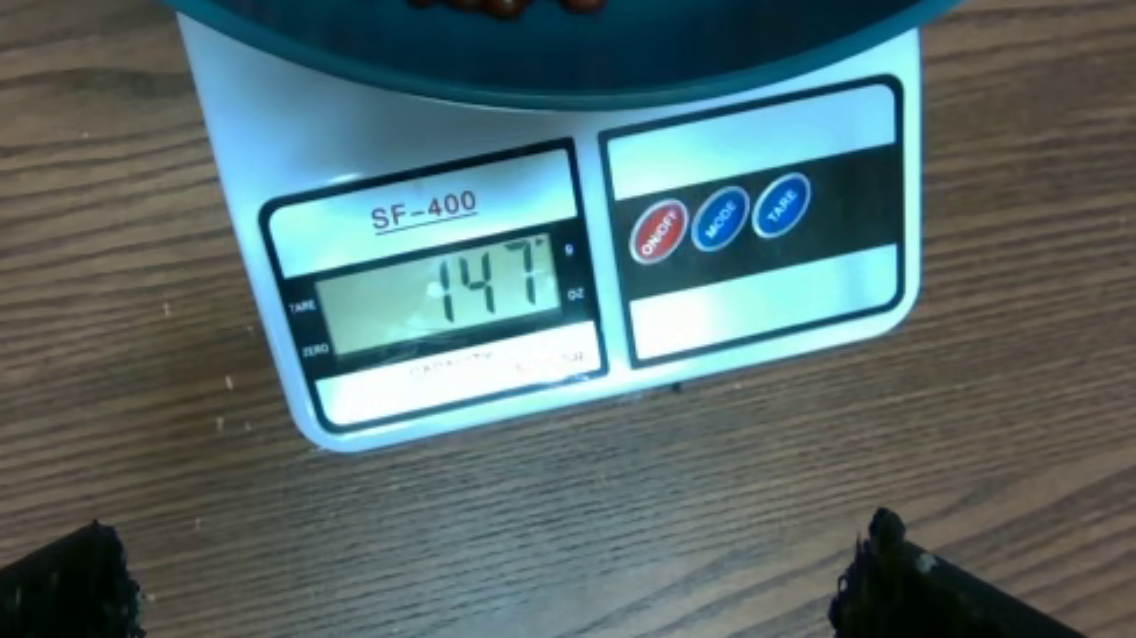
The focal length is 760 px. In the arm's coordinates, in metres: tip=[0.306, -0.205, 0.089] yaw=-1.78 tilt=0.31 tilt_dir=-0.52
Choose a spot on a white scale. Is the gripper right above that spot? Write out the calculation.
White scale: pixel (517, 264)
Spot straight below the gripper: (467, 389)
Error right in the image ≈ 0.011 m
Error up in the image ≈ 0.030 m
Image right, in the arm's axes = (cos(yaw), sin(yaw)) = (cos(-1.78), sin(-1.78)) = (-0.208, -0.978)
Image up, in the arm's axes = (-sin(yaw), cos(yaw)) = (0.978, -0.208)
Move = error right × image right + error up × image up = 0.011 × (-0.208, -0.978) + 0.030 × (0.978, -0.208) = (0.027, -0.017) m
New position = tip + move = (0.306, -0.205) + (0.027, -0.017) = (0.333, -0.222) m
Length of the move = √(0.027² + (-0.017)²) = 0.032 m
Lined up (within 0.02 m)? 0.032 ≥ 0.02, so no
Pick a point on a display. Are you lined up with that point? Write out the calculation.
Display: pixel (462, 289)
Spot straight below the gripper: (467, 389)
Error right in the image ≈ -0.001 m
Error up in the image ≈ 0.024 m
Image right, in the arm's axes = (cos(yaw), sin(yaw)) = (cos(-1.78), sin(-1.78)) = (-0.208, -0.978)
Image up, in the arm's axes = (-sin(yaw), cos(yaw)) = (0.978, -0.208)
Move = error right × image right + error up × image up = -0.001 × (-0.208, -0.978) + 0.024 × (0.978, -0.208) = (0.024, -0.004) m
New position = tip + move = (0.306, -0.205) + (0.024, -0.004) = (0.330, -0.209) m
Length of the move = √(0.024² + (-0.004)²) = 0.024 m
Lined up (within 0.02 m)? 0.024 ≥ 0.02, so no
